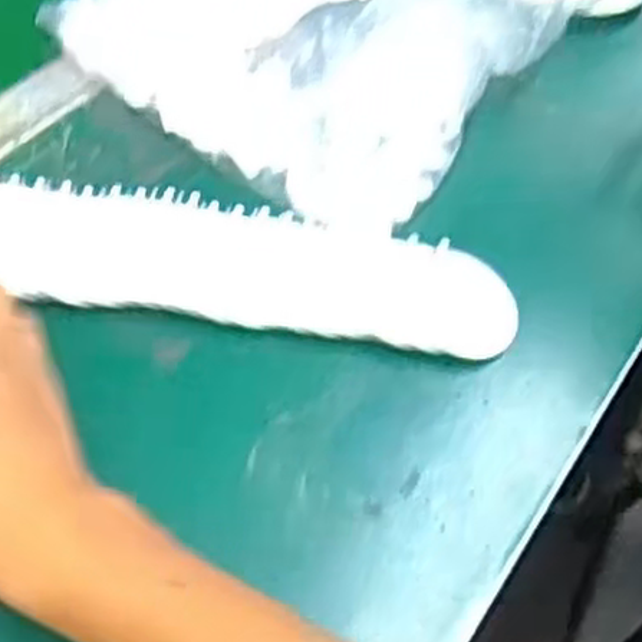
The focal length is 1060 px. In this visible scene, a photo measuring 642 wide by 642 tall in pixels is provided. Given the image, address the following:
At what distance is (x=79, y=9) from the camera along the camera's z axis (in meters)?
0.649

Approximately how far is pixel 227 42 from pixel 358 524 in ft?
1.019

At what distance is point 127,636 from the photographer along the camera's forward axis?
365 mm

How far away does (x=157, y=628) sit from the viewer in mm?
366

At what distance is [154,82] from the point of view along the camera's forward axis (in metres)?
0.630

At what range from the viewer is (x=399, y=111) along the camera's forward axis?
0.620m

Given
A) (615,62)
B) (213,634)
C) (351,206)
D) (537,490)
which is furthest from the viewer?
(615,62)

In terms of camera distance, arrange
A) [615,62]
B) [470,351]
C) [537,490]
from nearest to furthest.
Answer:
[537,490]
[470,351]
[615,62]

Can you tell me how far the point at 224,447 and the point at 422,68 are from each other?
26.7 centimetres

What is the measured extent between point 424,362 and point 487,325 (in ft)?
0.134

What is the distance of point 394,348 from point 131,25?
272 mm

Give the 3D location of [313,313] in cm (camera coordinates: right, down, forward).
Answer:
(-0.4, -0.4, 52.5)

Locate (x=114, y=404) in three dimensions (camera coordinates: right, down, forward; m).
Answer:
(-0.094, 0.038, 0.481)

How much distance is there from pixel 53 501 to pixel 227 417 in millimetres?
123

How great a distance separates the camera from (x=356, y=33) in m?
0.606

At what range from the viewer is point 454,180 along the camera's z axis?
614 millimetres

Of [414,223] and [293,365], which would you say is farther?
[414,223]

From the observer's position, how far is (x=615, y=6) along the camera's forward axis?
28.02 inches

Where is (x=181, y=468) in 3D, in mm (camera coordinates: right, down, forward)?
(-61, 65, 471)

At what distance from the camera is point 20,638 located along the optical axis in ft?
1.299

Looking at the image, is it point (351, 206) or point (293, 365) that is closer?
point (293, 365)

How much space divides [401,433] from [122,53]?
0.981 ft

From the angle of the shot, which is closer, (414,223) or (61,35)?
(414,223)
